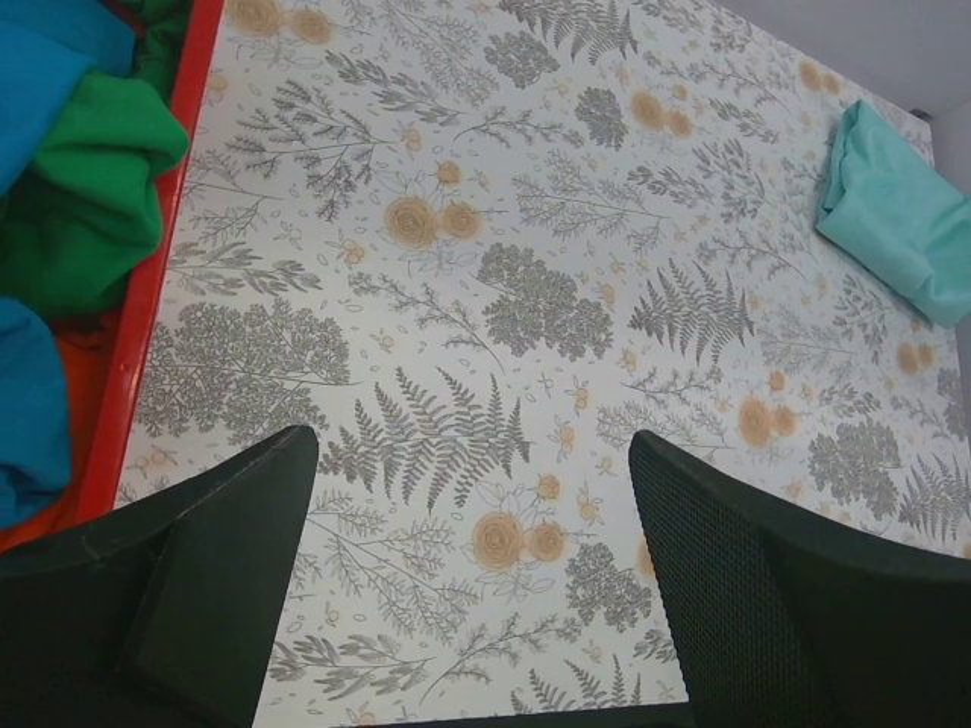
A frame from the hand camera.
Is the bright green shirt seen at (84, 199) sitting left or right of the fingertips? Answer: Left
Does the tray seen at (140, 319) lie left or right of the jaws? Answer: Left
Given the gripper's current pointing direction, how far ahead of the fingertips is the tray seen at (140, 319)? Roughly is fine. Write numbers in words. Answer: Eleven centimetres
